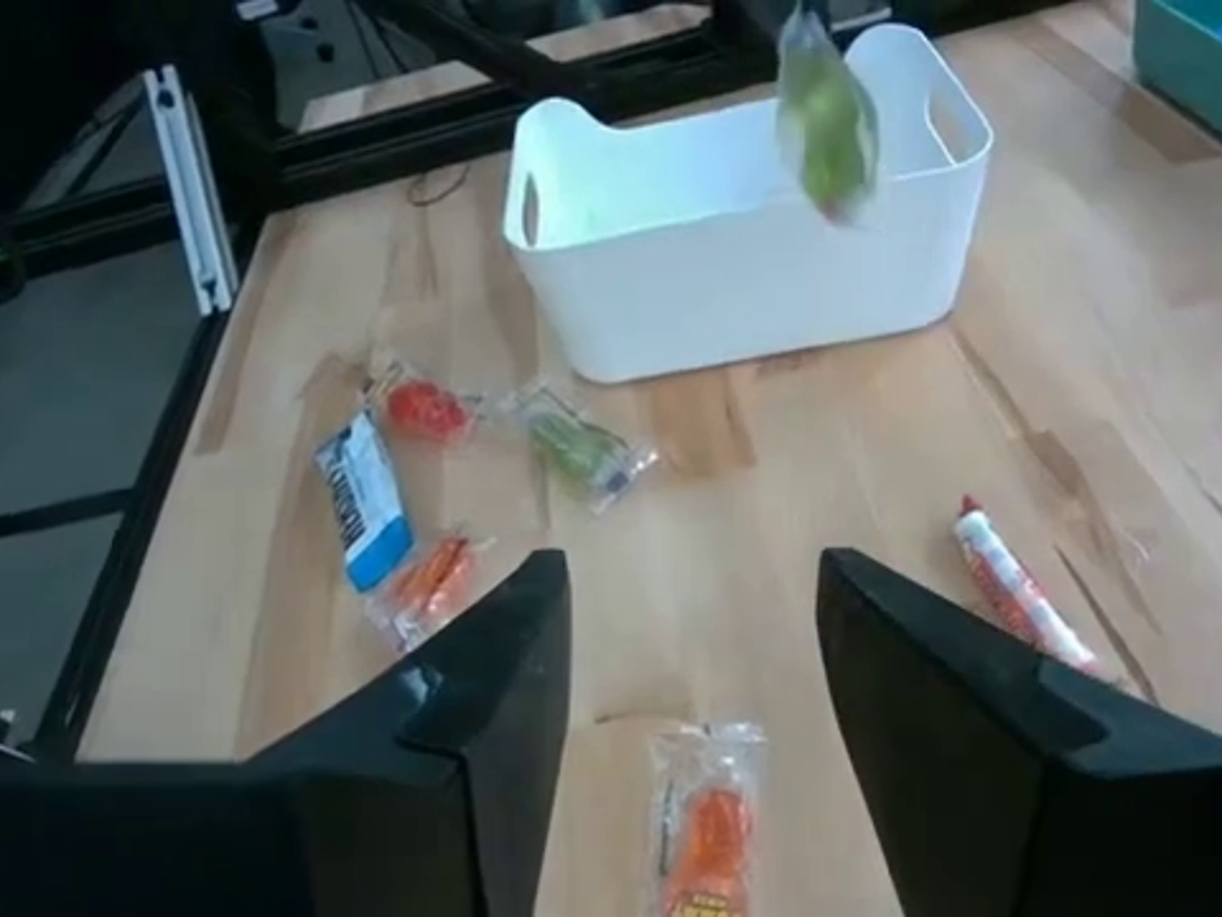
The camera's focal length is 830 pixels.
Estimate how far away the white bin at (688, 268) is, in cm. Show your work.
True span ≈ 17.9 cm
Edge pixels: (519, 261), (986, 157)
Apparent span = √((986 - 519)² + (261 - 157)²) = 478 px
Distance = focal length · true span / apparent span = 830 · 17.9 / 478 = 31.1 cm
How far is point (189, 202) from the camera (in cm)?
50.3
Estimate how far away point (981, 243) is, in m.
0.395
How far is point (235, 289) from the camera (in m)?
0.514
